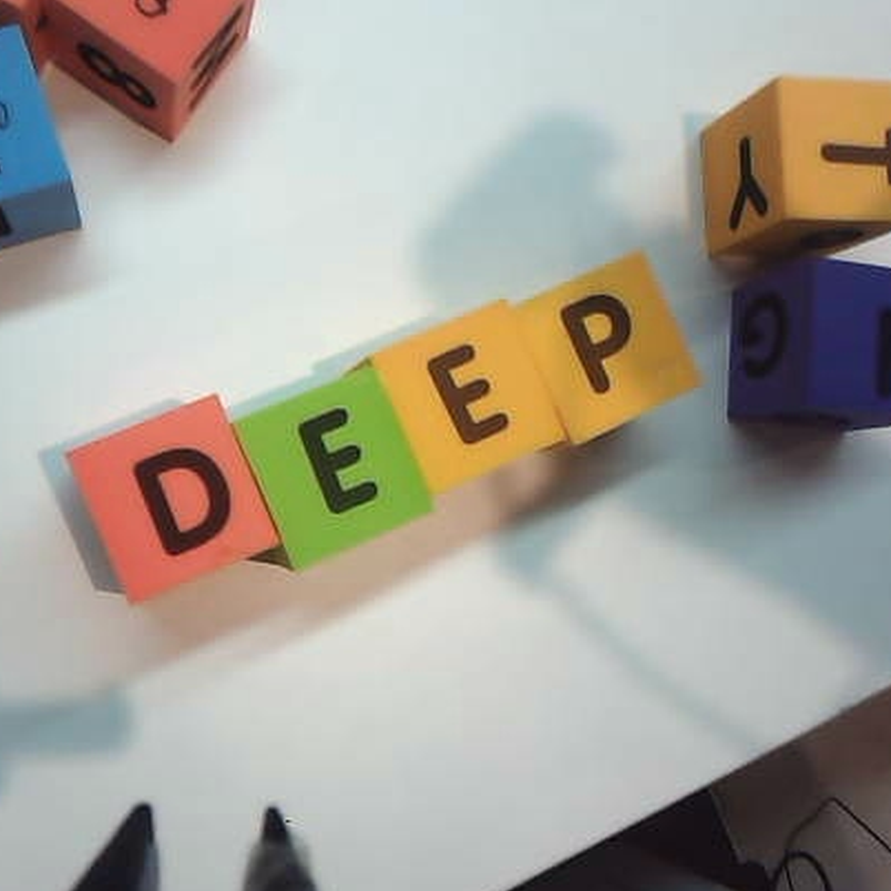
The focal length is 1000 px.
right shift needed to reach the yellow block located at [603, 335]?
yep

How far does the arm still need to advance before the fingertips are even with the red-orange block located at [169, 490]?
7.7 inches

Say whether the arm needs to shift left or right to align with the green block located at [326, 451].
right

